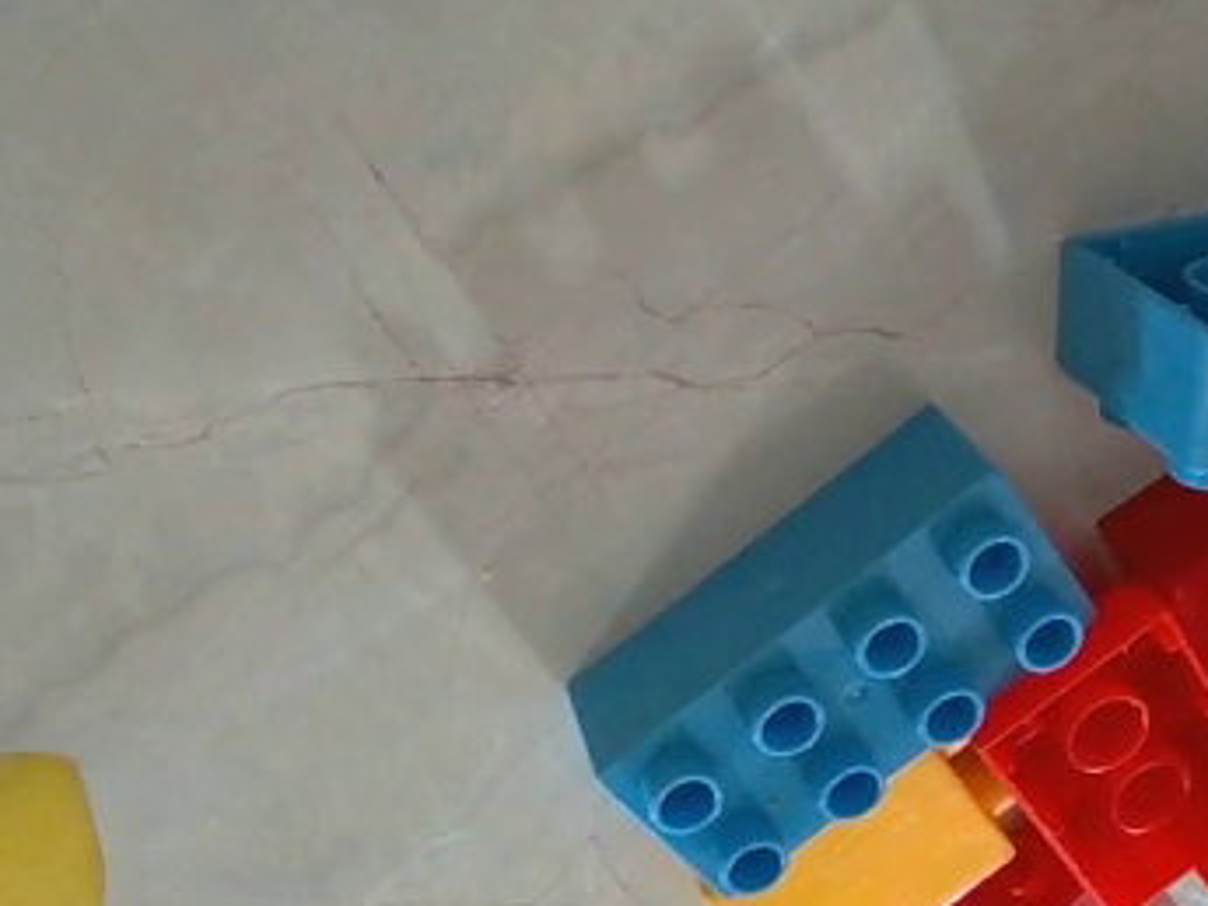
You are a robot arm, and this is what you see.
Report the longest visible dimension of the blue lego at (751, 722).
a) 2.4 inches
b) 5.0 inches
a
